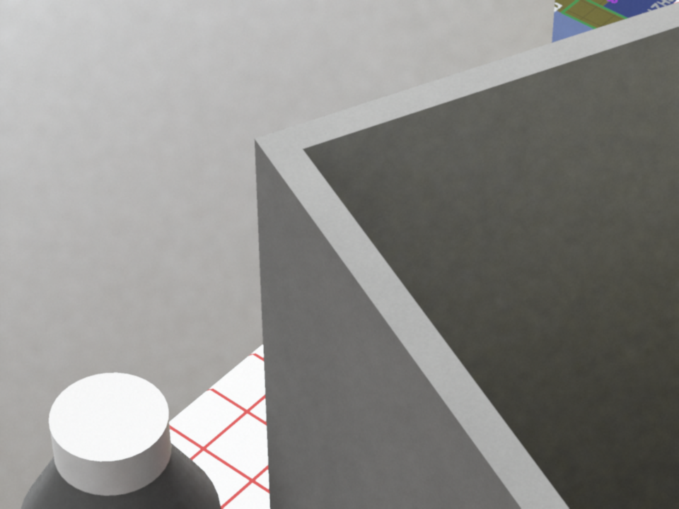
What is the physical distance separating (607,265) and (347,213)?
0.12 metres

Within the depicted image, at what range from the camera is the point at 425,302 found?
55.2 centimetres

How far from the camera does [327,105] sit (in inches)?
50.95

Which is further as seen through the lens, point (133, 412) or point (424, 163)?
point (133, 412)

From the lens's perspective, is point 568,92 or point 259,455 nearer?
point 568,92

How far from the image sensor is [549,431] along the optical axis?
610 mm

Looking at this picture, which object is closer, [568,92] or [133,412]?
[568,92]

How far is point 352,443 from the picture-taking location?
19.93 inches

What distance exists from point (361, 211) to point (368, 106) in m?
0.03

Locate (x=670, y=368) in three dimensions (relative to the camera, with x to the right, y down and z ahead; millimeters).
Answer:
(91, 31, 618)

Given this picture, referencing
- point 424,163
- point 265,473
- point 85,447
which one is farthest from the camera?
point 265,473

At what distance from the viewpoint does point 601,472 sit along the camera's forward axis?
635mm

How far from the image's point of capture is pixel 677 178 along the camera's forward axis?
0.57 meters

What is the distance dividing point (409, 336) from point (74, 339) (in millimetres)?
759

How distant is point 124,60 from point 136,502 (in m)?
0.58

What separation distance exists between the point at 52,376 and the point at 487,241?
0.68 meters

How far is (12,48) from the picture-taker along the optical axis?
1.05 metres

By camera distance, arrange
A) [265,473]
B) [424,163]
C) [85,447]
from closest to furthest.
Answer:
1. [424,163]
2. [85,447]
3. [265,473]

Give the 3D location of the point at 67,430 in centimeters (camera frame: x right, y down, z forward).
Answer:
(-6.8, 4.4, 56.3)

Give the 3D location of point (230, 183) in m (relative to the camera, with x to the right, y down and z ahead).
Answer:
(-0.060, -0.039, 1.251)

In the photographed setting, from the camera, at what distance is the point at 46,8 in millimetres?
1055

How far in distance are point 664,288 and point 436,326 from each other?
71 mm

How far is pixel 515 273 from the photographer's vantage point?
22.08 inches
